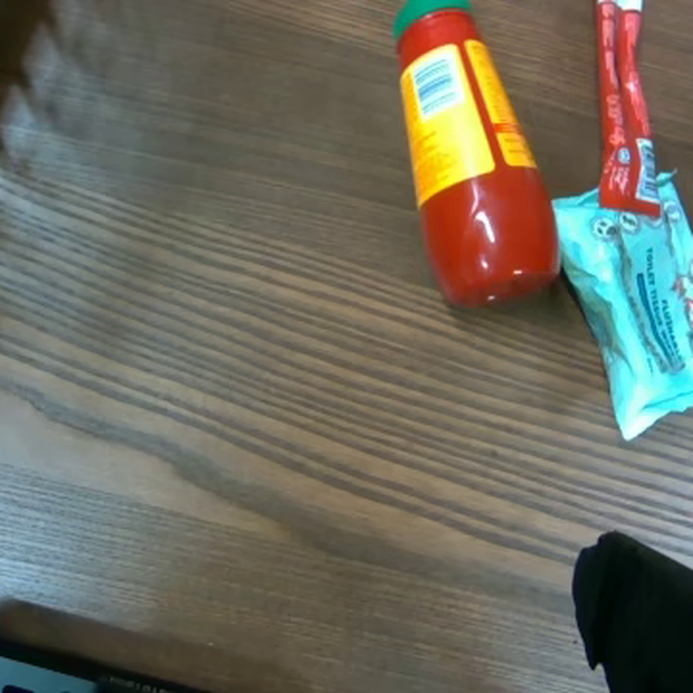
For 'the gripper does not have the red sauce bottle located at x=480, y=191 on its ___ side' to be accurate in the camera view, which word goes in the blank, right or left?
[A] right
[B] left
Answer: B
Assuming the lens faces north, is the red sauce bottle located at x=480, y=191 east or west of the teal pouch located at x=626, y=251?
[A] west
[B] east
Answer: A
